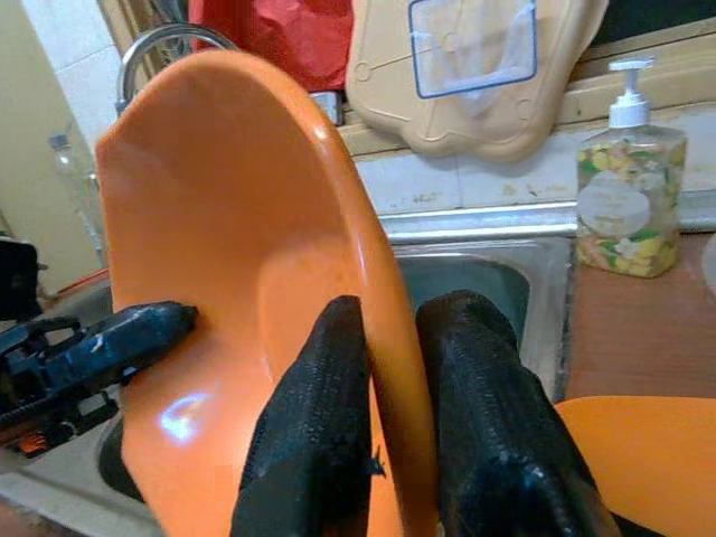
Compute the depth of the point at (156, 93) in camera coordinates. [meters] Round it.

0.15 metres.

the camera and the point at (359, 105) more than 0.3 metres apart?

Yes.

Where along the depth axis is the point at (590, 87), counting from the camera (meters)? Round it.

0.48 metres.

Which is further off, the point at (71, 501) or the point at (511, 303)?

The point at (511, 303).

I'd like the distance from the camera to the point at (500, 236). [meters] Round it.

0.54 metres.

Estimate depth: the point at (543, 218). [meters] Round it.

0.52 metres.

